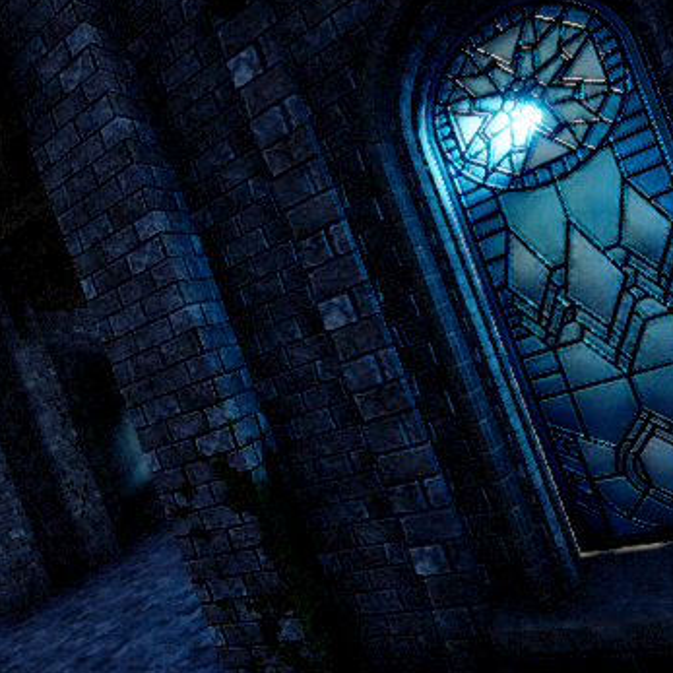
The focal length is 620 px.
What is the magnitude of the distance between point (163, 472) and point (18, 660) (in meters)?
5.82

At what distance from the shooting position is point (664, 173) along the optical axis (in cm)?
430

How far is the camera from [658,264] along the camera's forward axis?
14.3 feet

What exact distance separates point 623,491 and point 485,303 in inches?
62.0

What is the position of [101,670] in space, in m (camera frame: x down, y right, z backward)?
(4.10, -2.88, -6.99)

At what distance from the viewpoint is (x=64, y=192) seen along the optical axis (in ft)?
16.2

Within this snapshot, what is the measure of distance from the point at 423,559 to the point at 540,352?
1.71m

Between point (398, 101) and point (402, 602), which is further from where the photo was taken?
point (402, 602)

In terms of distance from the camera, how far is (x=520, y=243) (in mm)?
4629

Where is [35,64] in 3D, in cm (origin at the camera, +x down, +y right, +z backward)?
(-222, -247, -487)

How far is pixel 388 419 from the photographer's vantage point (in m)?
4.63

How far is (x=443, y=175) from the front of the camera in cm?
475

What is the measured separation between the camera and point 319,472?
4955 mm

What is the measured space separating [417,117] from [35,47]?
3.09m

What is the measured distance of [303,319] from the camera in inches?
191

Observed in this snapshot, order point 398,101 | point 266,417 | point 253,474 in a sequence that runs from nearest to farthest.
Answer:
point 398,101 < point 253,474 < point 266,417

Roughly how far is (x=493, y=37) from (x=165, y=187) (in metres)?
2.54

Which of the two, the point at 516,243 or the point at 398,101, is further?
the point at 516,243

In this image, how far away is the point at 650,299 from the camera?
14.4 feet

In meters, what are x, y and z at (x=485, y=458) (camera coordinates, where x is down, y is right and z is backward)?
(0.80, 0.92, -4.20)

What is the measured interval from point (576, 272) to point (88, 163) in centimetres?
369

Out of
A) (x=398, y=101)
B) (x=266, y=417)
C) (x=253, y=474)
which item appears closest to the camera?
(x=398, y=101)

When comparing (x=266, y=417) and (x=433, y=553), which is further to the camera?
(x=266, y=417)
